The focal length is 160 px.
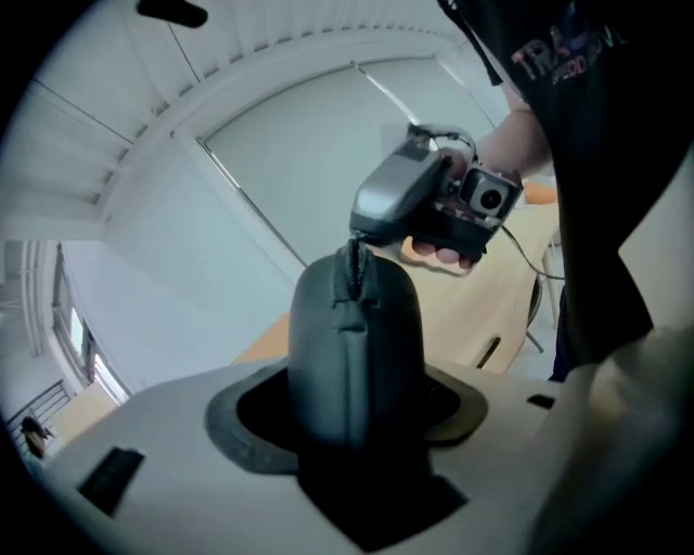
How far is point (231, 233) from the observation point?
2.762 ft

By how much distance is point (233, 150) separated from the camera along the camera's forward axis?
0.926m

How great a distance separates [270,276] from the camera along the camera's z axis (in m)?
0.899

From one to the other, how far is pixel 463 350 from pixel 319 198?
112.6cm

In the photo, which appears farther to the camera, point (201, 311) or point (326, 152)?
point (326, 152)

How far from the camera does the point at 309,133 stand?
1001 millimetres

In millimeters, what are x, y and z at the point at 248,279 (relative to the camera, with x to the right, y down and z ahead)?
(-575, 18, 878)

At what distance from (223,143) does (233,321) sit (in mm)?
1373

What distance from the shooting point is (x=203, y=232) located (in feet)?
2.642

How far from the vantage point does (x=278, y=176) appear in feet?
3.294

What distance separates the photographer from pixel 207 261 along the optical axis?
82.4cm

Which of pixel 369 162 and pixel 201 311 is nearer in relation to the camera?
pixel 201 311

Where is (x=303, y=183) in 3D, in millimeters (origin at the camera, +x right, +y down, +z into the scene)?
(-304, -646, 1033)

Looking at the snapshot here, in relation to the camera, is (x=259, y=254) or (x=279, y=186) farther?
(x=279, y=186)

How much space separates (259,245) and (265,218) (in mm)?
269

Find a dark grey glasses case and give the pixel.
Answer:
(352, 348)

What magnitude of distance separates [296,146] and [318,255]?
843 mm

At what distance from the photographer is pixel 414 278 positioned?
2.471ft
